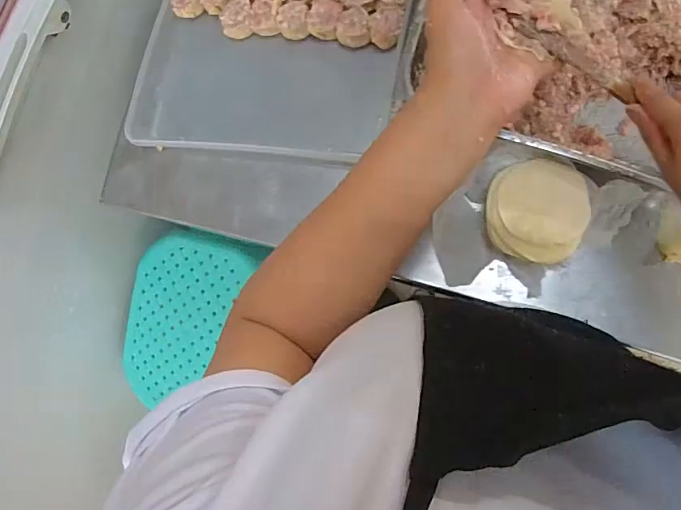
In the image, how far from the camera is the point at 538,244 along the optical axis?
0.417m

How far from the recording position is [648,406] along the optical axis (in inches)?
8.18

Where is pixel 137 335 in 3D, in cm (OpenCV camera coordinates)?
(-36.6, 12.9, 83.2)

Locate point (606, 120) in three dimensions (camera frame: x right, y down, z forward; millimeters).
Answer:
(268, -150, 456)

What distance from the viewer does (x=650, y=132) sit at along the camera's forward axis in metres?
0.289

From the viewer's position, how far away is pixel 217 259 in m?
0.801

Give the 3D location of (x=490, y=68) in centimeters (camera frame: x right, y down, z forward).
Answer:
(8.7, -11.8, 28.5)

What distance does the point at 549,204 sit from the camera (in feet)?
1.374

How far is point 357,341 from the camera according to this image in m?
0.244

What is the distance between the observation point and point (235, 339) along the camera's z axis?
33.1 centimetres

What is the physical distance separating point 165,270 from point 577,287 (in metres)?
0.650

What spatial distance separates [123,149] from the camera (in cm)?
57.4

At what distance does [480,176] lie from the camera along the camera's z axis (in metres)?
0.455
